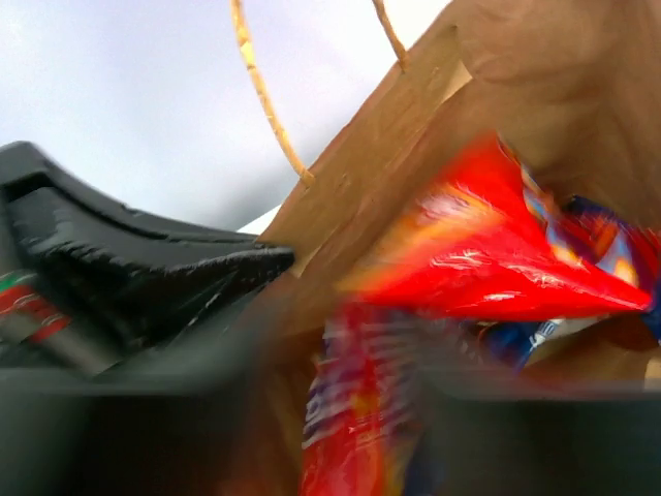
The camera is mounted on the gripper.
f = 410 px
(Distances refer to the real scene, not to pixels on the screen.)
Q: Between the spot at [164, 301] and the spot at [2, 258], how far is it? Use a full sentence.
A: In the real scene, the spot at [2, 258] and the spot at [164, 301] are separated by 5.1 cm, point to point.
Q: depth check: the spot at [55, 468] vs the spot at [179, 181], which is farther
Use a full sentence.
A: In terms of distance to the camera, between the spot at [55, 468] and the spot at [179, 181] the larger belongs to the spot at [179, 181].
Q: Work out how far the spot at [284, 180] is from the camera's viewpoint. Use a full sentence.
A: Along the camera's viewing axis, the spot at [284, 180] is 53.4 cm out.
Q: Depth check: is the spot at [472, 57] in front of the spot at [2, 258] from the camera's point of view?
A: No.
